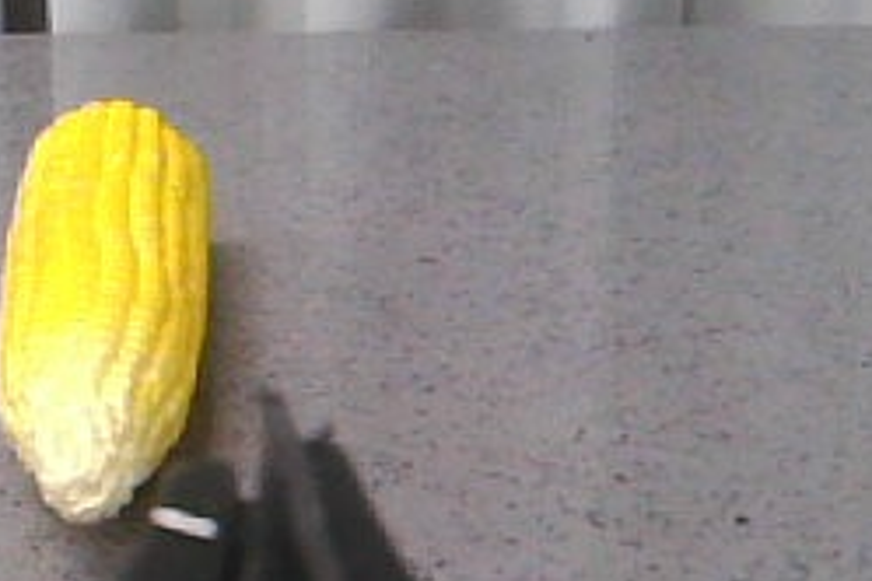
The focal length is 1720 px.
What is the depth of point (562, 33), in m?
0.761
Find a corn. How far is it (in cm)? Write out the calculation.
Pixel: (99, 327)
Edge pixels: (1, 301), (203, 321)
Size in the image = sqrt((203 - 1)^2 + (321 - 301)^2) = 203 px
Real size: about 4.4 cm
Distance = focal length * real size / size in the image = 1720 * 4.4 / 203 = 37.3 cm
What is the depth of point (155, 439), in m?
0.343
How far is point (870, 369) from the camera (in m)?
0.420
